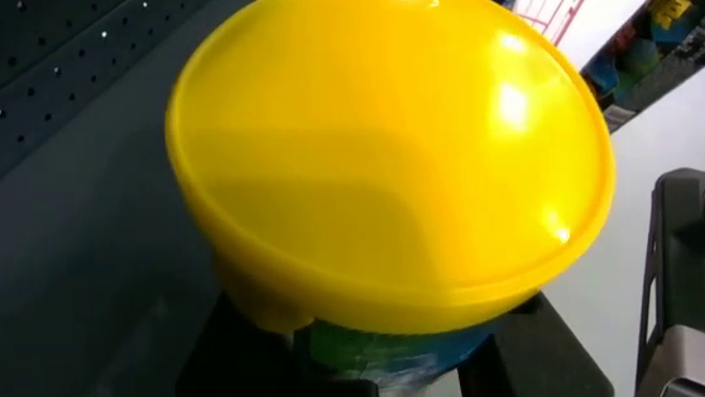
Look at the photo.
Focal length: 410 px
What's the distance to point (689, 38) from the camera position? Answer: 0.318 meters
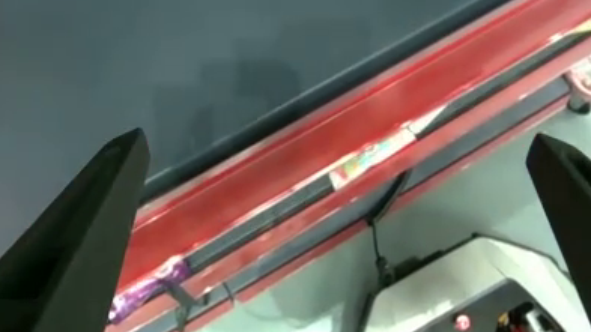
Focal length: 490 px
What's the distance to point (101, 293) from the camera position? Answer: 0.095 meters
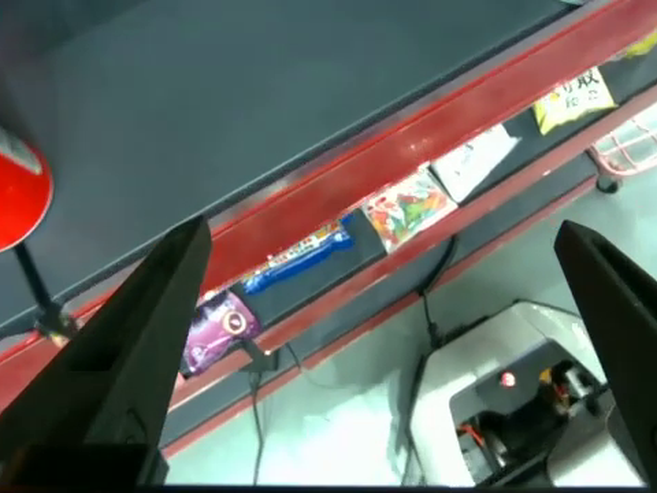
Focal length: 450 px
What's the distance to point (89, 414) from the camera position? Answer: 0.070 meters
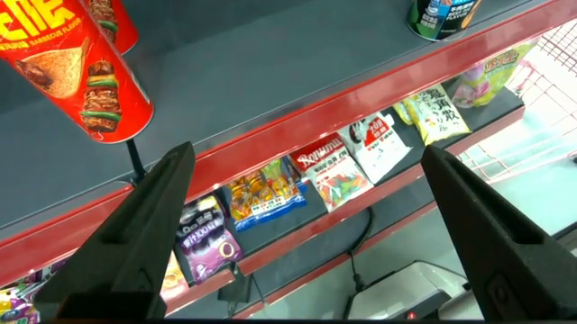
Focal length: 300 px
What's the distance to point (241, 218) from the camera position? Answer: 0.637 meters
